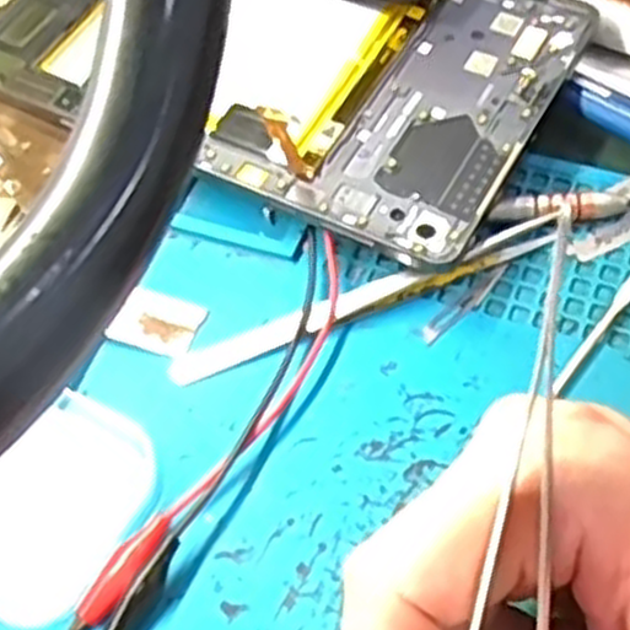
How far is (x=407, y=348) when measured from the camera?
0.306 metres

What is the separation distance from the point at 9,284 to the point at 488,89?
26.6cm

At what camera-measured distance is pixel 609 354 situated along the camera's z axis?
0.976 ft

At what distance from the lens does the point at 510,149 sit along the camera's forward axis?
0.323 m

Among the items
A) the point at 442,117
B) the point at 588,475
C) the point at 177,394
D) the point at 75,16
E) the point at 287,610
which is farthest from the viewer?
the point at 75,16

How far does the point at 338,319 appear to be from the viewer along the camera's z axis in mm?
309

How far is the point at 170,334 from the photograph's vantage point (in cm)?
31.5

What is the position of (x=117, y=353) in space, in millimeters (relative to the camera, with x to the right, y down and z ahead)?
(-63, 12, 314)

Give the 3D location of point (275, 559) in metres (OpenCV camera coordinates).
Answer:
(-0.011, 0.069, 0.273)

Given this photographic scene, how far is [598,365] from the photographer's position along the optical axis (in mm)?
295

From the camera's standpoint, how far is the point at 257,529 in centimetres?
27.8

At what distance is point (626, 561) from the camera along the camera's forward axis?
0.569ft

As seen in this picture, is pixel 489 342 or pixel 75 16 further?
pixel 75 16

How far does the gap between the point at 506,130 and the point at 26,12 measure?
18.8 centimetres

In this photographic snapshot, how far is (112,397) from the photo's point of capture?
30.4 cm

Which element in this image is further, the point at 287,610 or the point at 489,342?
the point at 489,342

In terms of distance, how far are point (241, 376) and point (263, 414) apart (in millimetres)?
16

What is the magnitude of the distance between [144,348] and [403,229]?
0.091m

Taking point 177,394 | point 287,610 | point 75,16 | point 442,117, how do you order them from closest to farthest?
point 287,610 < point 177,394 < point 442,117 < point 75,16

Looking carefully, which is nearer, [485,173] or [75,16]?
[485,173]

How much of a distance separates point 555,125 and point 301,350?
0.406 feet

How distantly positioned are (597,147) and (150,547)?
0.665 feet

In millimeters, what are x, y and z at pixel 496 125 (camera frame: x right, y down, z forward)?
(62, -64, 330)
